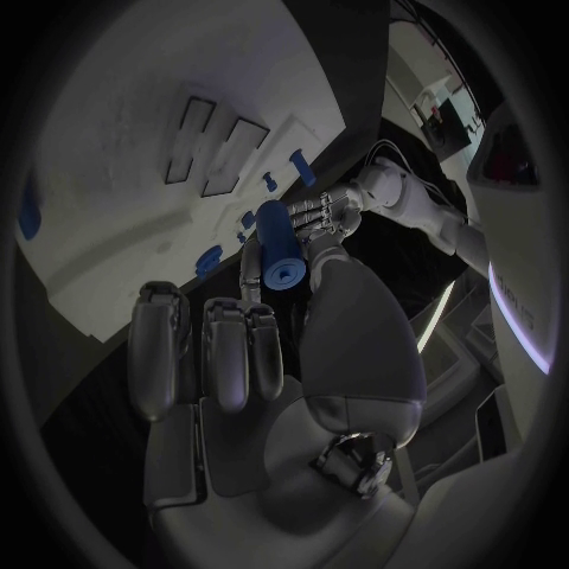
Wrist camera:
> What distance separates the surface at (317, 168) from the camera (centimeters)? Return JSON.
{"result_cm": 33.6}
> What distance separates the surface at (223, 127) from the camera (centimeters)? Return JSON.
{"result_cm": 8.2}
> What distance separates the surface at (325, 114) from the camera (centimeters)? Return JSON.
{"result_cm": 15.9}
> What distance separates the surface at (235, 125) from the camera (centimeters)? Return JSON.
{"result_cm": 8.4}
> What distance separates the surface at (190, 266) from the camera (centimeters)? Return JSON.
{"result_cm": 28.0}
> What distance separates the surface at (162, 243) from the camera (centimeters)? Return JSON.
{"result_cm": 14.0}
